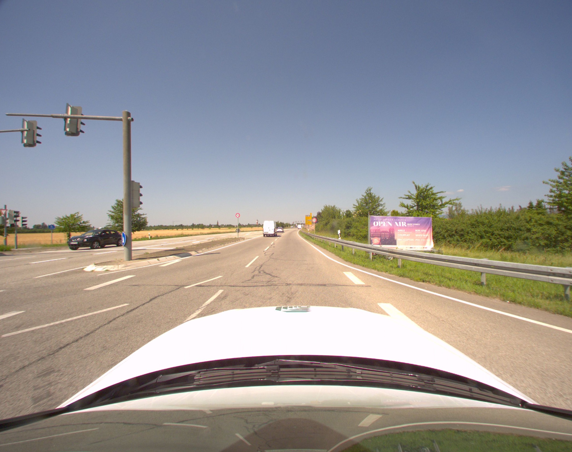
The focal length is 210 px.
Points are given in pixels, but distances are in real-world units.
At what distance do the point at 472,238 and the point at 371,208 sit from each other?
1460 centimetres

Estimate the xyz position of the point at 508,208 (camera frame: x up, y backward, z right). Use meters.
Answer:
(1.08, -14.49, 14.82)

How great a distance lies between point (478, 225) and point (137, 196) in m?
21.4

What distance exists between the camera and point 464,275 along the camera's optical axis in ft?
21.3

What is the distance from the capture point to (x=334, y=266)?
8307 mm

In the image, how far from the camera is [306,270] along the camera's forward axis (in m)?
7.63

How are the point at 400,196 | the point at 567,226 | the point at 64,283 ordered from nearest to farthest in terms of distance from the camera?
the point at 64,283, the point at 567,226, the point at 400,196

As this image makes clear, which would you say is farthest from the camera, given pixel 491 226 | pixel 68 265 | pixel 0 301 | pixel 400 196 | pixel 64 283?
pixel 400 196

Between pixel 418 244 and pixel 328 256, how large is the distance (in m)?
4.76

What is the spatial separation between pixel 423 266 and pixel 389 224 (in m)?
3.47

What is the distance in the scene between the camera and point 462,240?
16079 millimetres

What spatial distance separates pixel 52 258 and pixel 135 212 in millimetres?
34537

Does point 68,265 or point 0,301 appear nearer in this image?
point 0,301

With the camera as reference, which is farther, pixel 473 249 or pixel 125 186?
pixel 473 249

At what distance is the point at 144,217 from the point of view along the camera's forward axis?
4074 cm

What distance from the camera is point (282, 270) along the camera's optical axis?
7.67m

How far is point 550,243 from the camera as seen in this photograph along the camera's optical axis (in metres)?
12.8

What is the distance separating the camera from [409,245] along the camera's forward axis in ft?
36.6

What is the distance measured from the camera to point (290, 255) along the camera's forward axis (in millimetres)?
11605

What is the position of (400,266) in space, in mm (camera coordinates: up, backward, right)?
(-1500, -7845, 4042)

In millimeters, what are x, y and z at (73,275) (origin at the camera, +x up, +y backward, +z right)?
(-1635, -6992, -7066)

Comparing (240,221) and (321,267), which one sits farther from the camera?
(240,221)

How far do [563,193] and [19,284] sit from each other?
92.3 feet
